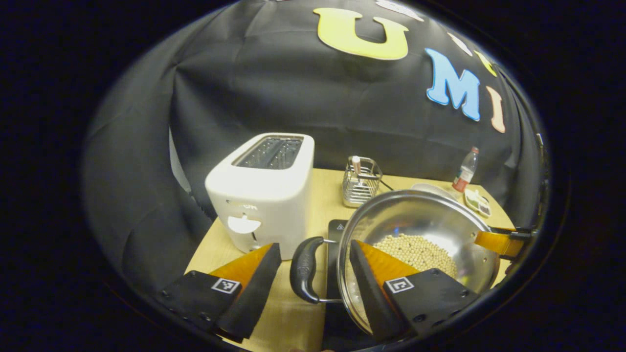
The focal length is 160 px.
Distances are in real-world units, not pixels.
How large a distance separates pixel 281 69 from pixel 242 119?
231 millimetres

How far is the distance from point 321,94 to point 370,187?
0.340 m

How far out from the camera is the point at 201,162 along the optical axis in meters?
0.544

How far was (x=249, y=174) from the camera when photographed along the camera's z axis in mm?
165

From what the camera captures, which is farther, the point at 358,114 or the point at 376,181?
the point at 358,114

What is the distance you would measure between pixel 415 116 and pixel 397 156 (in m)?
0.192

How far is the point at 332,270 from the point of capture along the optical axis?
7.17 inches

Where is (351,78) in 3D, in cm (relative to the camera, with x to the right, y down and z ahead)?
(11.6, -33.9, 37.5)

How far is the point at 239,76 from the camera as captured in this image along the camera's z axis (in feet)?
1.181

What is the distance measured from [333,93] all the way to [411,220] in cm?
43.4

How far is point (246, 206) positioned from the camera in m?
0.163

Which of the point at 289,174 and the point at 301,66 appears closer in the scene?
the point at 289,174

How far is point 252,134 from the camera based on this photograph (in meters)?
0.497

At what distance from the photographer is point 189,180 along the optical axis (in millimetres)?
602

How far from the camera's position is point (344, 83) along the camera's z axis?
386mm

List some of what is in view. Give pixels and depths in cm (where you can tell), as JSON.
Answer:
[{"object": "pot", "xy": [415, 215]}, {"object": "wire basket", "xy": [362, 183]}, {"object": "toaster", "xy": [264, 190], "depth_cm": 15.4}]

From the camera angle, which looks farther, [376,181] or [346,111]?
[346,111]

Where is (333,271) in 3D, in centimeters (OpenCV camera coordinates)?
(2.9, 15.0, 18.1)
